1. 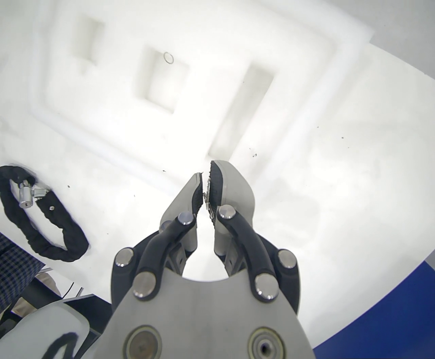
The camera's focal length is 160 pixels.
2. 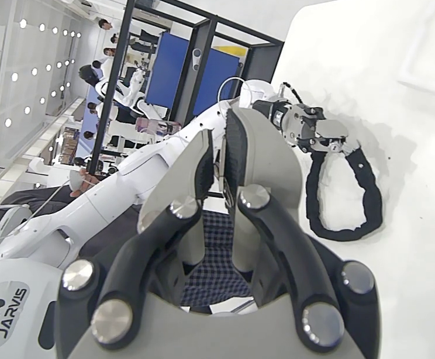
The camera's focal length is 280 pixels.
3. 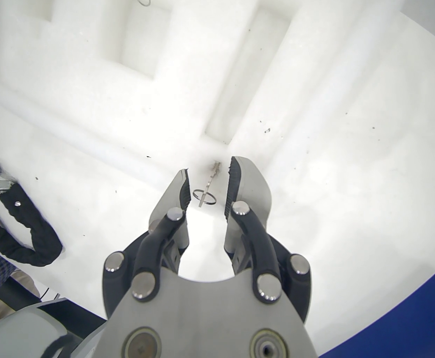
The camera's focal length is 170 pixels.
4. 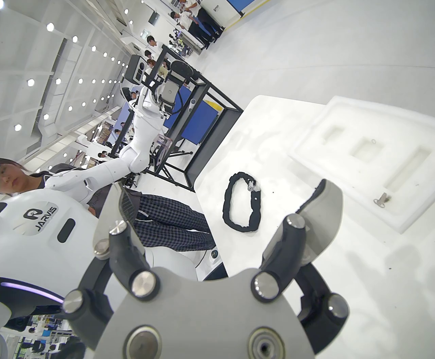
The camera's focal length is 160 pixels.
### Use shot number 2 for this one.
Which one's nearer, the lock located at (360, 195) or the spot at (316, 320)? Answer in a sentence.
When the lock located at (360, 195) and the spot at (316, 320) are compared by distance to the camera, the closer is the spot at (316, 320).

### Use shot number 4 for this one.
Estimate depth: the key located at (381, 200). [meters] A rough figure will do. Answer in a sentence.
The key located at (381, 200) sits 0.28m from the camera.

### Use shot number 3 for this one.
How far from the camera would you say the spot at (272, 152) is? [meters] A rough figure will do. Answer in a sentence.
The z-distance from the camera to the spot at (272, 152) is 0.13m.

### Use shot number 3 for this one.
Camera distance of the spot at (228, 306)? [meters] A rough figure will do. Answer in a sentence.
From the lens, the spot at (228, 306) is about 0.05m away.

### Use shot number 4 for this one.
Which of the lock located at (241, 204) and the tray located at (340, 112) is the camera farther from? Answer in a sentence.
Of the two, the lock located at (241, 204) and the tray located at (340, 112), the farther is the lock.

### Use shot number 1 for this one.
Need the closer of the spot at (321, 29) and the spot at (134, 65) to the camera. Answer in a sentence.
Of the spot at (321, 29) and the spot at (134, 65), the one in front from the camera's view is the spot at (321, 29).

